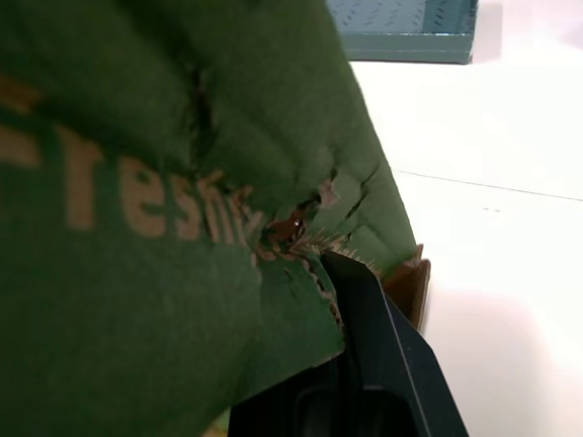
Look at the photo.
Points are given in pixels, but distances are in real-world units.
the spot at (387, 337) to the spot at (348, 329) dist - 0.7 centimeters
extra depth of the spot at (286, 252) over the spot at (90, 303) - 3.2 centimeters
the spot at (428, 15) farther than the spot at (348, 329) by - 36.0 centimeters
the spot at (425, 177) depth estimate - 29.8 centimeters
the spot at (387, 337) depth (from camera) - 6.5 centimeters
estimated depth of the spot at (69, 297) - 3.8 centimeters
